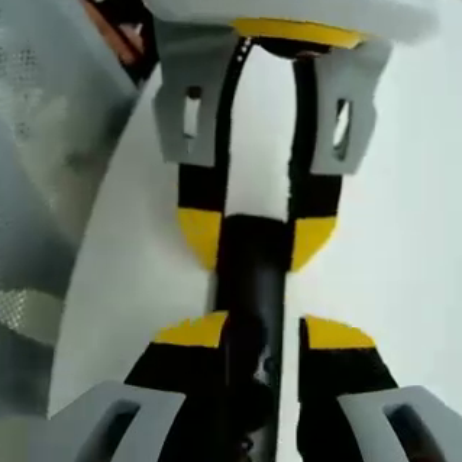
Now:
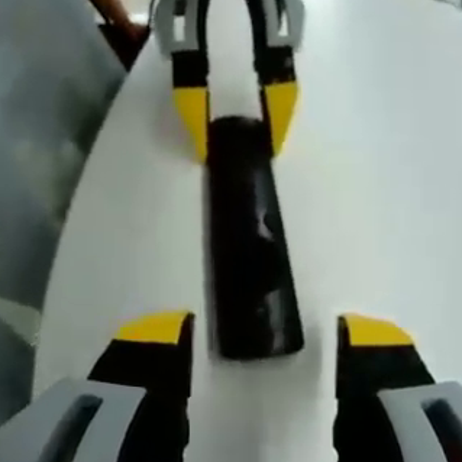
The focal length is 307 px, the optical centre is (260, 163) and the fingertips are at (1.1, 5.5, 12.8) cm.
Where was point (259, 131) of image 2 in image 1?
[280, 240]
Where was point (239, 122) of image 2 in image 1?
[259, 223]
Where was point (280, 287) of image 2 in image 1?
[266, 425]
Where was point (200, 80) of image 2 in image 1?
[213, 196]
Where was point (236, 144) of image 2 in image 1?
[252, 257]
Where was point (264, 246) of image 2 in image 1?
[258, 388]
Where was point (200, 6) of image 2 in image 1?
[223, 98]
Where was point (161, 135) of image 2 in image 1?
[166, 221]
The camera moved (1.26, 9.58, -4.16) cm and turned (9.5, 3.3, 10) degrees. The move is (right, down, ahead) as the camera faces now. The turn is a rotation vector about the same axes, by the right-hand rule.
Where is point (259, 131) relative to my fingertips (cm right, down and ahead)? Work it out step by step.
Same point in image 1: (280, 240)
Lens distortion: small
With the camera's turn undone = (280, 240) rotated by (-9.5, -3.3, -10) degrees = (281, 293)
Shift in y = 293 - 131 = 162 px
Pixels from centre = 293 - 163 = 130 px
Depth = (focal length * move down - pixels from centre * move ahead) / shift = (307 * 9.58 - 130 * (-4.16)) / 162 = (2941.06 - (-540.8)) / 162 = 3481.86 / 162 = 21.5 cm
Right of the camera = (x - centre x) * depth / focal length = (259 - 260) * 21.5 / 307 = -0.1 cm
Down from the camera = (y - centre y) * depth / focal length = (131 - 163) * 21.5 / 307 = -2.2 cm
From the fingertips = (right, down, depth) - fingertips = (-0.1, -2.2, 21.5) - (1.1, 5.5, 12.8) = (-1.2, -7.7, 8.7) cm
If I closed now, would that point be between the fingertips? no
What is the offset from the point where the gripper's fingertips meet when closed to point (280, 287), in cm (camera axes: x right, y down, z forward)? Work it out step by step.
Same point in image 1: (266, 425)
Lens distortion: too large to triangulate
Estimated depth: about 13.6 cm
Right of the camera: about 0.9 cm
Down from the camera: about 5.8 cm
From the fingertips = (right, down, depth) - fingertips = (0.9, 5.8, 13.6) - (1.1, 5.5, 12.8) = (-0.2, 0.3, 0.8) cm
If I closed now, would that point be between the fingertips? maybe
